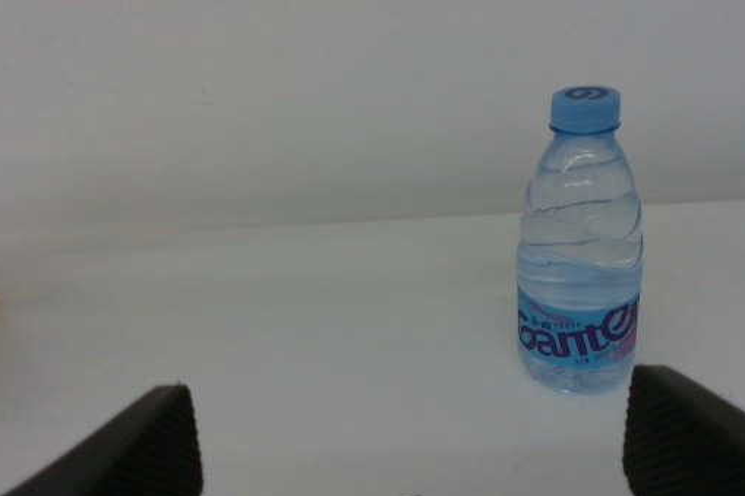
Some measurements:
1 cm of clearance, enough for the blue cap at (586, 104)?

nope

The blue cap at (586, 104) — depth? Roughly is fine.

About 12 in.

